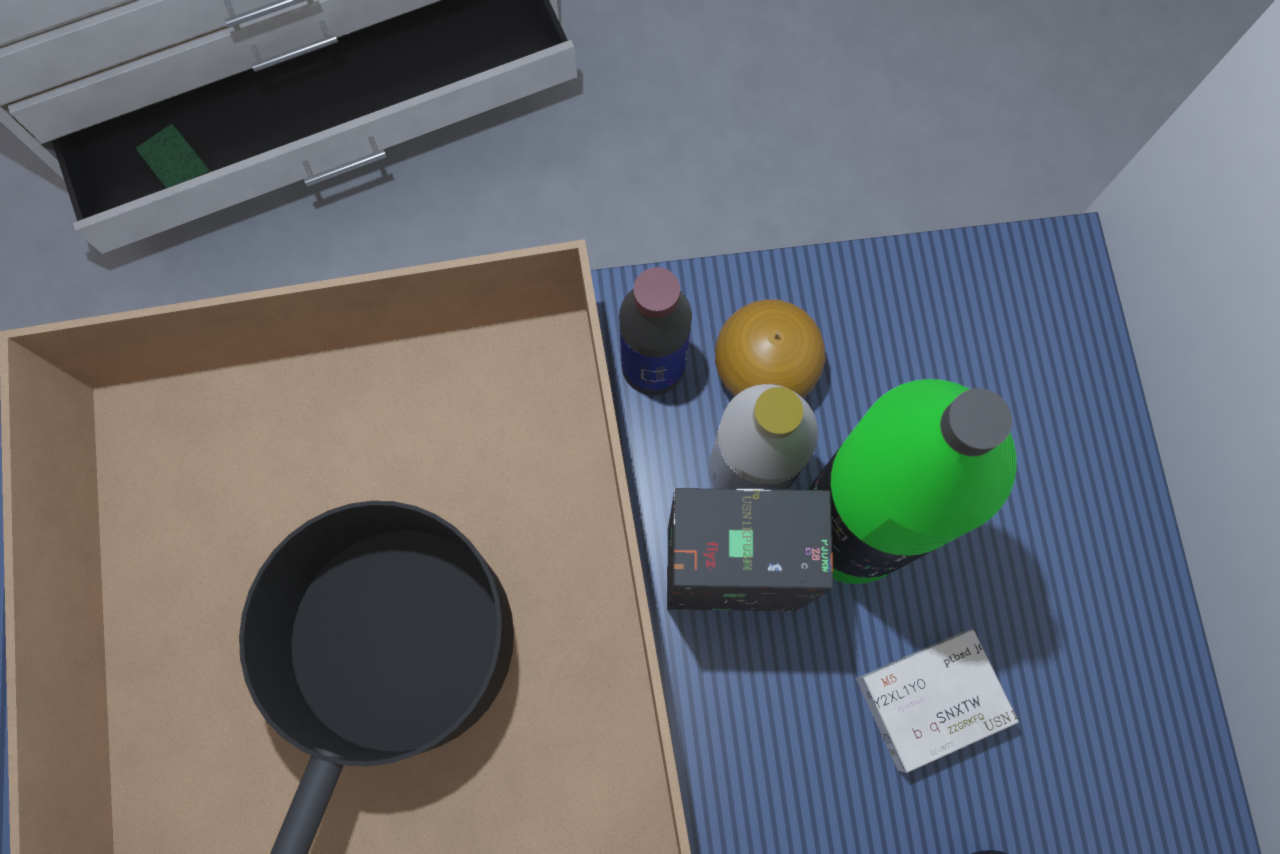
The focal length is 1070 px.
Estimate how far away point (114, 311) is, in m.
1.589
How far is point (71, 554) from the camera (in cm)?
75.7
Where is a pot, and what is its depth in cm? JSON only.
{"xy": [371, 644], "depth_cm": 78.0}
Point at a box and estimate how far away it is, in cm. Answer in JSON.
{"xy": [748, 549], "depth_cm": 64.6}
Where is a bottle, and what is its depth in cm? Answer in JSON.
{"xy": [654, 332], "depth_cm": 71.4}
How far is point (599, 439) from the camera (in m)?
0.823
